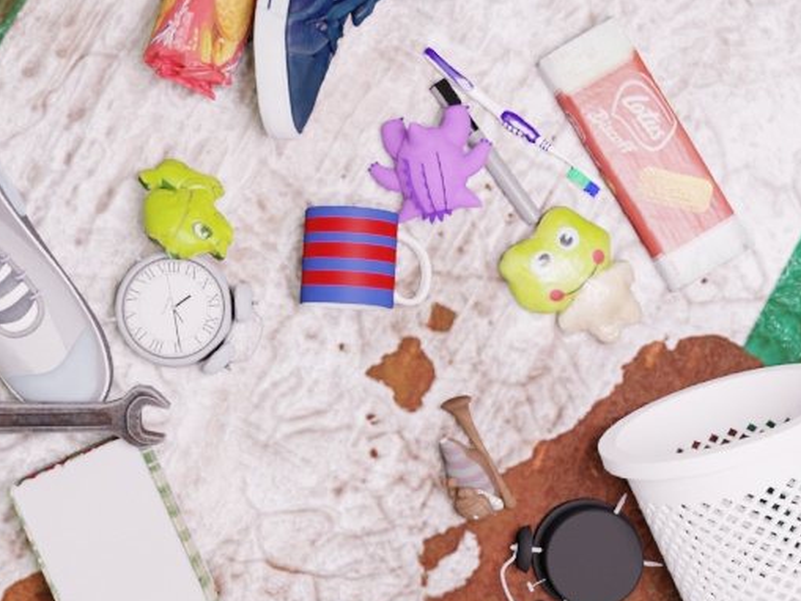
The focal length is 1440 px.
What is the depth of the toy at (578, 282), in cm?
116.7
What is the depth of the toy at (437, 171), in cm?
116.1
